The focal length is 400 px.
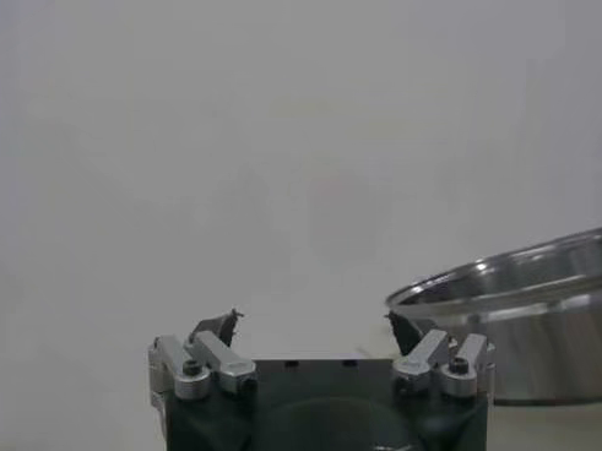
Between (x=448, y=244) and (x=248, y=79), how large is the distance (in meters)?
0.455

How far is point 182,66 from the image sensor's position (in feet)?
2.202

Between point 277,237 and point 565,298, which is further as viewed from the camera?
point 277,237

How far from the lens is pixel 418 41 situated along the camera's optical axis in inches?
29.36

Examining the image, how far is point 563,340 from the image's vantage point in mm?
251

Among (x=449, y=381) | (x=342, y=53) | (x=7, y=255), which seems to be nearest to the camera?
(x=449, y=381)

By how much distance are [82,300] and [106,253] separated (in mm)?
83

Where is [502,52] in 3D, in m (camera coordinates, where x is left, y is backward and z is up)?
(-0.382, -0.771, 0.330)

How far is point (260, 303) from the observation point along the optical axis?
2.206 ft

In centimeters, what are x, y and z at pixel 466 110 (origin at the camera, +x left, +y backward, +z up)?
(-30.6, -75.1, 21.2)

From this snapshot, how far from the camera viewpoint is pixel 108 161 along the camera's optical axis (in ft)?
2.113

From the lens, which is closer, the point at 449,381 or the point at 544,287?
the point at 449,381

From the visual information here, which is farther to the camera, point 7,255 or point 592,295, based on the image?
point 7,255

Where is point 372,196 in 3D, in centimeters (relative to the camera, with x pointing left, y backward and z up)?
(-12.4, -71.4, 5.1)

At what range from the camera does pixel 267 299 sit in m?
0.675

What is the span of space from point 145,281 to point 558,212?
0.749 metres

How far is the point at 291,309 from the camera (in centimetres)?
67.8

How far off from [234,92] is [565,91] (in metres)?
0.634

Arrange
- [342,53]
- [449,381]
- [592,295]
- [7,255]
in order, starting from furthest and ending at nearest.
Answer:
[342,53] → [7,255] → [592,295] → [449,381]

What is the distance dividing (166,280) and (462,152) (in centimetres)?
56.9

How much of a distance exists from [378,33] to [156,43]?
390 mm

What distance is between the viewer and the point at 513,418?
10.73 inches

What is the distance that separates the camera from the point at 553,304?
0.831 feet
